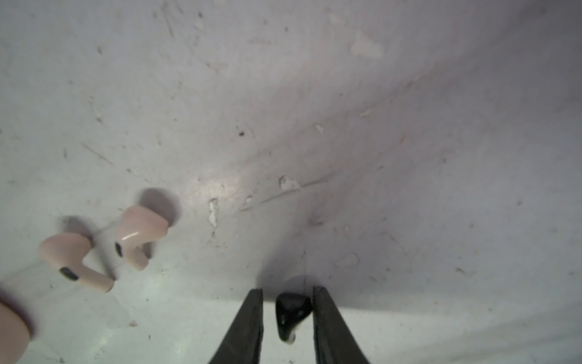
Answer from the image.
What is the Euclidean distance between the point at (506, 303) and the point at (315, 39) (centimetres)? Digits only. 12.7
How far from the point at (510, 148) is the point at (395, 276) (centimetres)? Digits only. 5.9
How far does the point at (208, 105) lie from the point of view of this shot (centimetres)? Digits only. 6.9
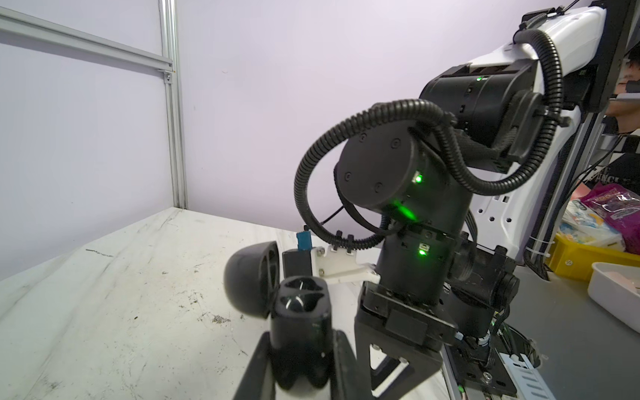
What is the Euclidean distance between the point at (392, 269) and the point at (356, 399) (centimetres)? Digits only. 15.5
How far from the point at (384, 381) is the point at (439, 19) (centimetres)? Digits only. 66.9
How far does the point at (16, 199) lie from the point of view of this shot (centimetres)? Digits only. 41.6
